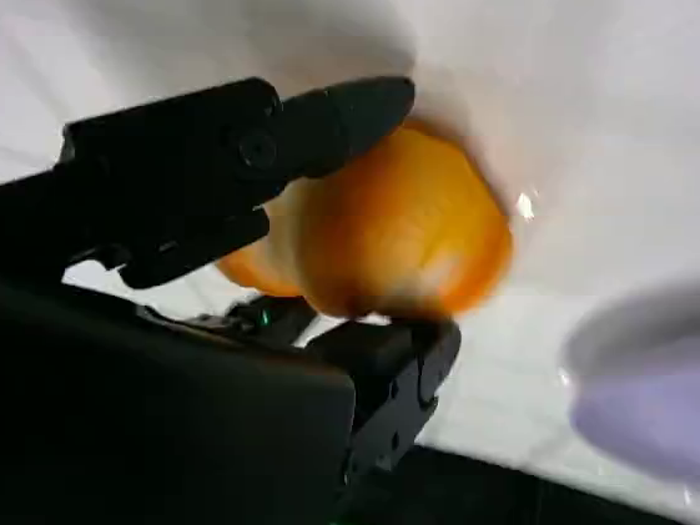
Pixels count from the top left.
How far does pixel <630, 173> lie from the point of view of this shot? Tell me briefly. Pixel <630, 173> appears at a camera distance of 12.5 cm.
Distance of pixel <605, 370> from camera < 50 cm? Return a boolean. True
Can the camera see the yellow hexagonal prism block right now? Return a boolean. False
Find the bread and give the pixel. <396, 237>
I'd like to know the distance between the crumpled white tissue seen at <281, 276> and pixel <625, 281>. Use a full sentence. I can't find the crumpled white tissue in this picture.
